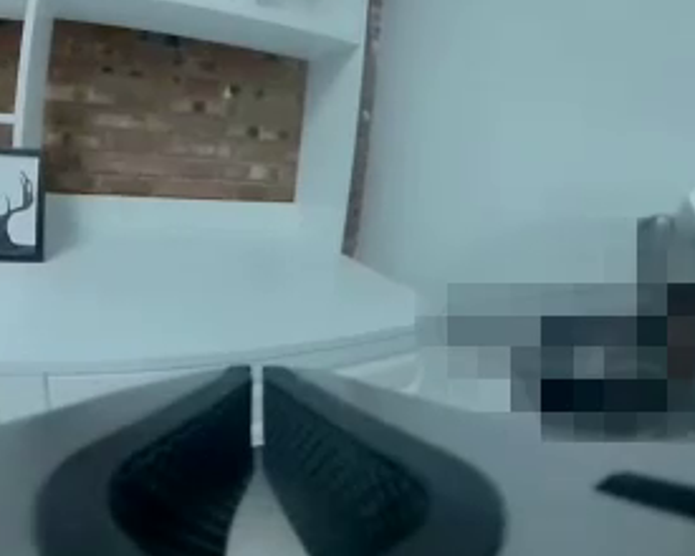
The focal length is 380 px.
How far back from the lens is the point at [299, 211]?
107.9 cm
How far does the point at [24, 319] sit from the point at [489, 51]?
111.8 cm
depth check: the point at [286, 221] vs the point at [24, 319], which is farther
the point at [286, 221]
How much distance lies between the point at [420, 324] and the point at [299, 211], point to point?
58.0 cm
